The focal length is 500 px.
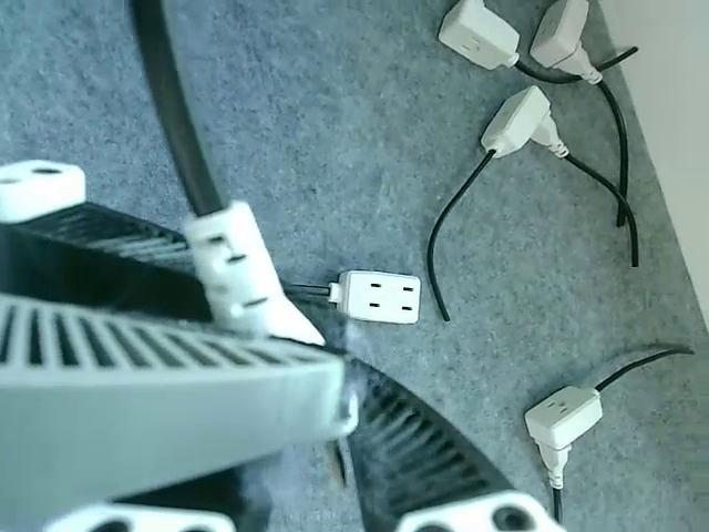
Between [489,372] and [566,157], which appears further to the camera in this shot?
[566,157]

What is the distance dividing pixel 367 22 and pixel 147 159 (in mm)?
186

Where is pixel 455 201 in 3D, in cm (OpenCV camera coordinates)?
(6.7, -4.9, 37.5)

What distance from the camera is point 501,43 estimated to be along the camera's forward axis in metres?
0.380

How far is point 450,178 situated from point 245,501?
0.325 m

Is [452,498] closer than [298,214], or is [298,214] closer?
[452,498]

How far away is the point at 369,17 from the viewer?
36.4cm

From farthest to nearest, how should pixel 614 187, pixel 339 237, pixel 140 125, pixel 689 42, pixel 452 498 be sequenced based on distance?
pixel 614 187, pixel 689 42, pixel 339 237, pixel 140 125, pixel 452 498

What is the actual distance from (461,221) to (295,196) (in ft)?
0.425

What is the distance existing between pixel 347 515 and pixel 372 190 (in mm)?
212

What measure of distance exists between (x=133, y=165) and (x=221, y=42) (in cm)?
9.7

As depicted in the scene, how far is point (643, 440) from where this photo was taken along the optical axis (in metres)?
0.425

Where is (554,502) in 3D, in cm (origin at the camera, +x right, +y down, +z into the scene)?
(14.1, 17.8, 37.9)

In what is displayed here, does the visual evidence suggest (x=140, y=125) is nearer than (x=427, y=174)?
Yes

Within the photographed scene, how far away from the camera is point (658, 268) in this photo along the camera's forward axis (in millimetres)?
461

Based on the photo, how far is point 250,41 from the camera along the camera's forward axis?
0.323m

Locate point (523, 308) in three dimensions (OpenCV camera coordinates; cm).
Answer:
(12.2, 3.3, 39.0)

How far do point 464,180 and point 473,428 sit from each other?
0.184 metres

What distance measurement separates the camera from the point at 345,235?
0.335 meters

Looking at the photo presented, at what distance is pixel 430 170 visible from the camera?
37.0 cm

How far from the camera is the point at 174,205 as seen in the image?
0.957 feet

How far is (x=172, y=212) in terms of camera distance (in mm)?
291

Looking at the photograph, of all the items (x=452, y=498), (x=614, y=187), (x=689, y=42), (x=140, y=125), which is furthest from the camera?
(x=614, y=187)
